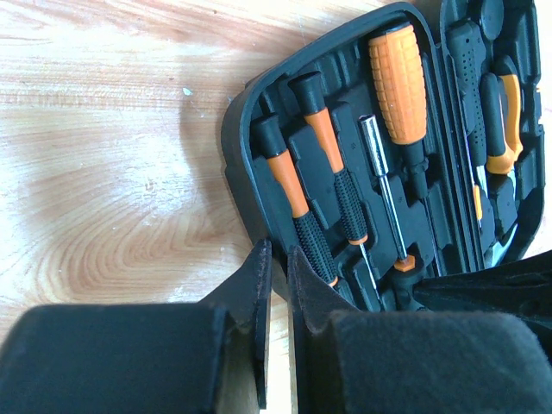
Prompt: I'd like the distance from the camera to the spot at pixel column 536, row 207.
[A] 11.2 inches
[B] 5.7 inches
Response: A

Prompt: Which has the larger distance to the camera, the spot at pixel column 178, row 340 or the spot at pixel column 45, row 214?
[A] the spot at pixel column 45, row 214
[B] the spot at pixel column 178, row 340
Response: A

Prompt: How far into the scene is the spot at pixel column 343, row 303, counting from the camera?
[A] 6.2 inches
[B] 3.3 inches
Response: B

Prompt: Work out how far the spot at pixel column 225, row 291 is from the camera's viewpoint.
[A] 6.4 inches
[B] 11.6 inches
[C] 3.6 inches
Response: C

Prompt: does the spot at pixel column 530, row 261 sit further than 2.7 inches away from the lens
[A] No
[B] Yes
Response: B

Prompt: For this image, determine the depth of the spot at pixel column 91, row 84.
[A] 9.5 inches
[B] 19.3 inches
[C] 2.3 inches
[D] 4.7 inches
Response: D

